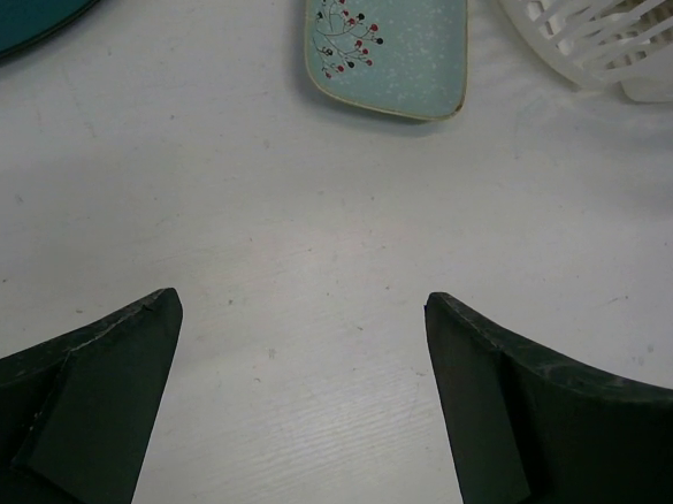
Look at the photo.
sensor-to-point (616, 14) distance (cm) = 34
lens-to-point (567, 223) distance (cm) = 40
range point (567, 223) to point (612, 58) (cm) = 14
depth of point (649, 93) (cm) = 42
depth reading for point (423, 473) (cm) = 32
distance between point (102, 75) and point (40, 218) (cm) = 11
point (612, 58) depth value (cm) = 37
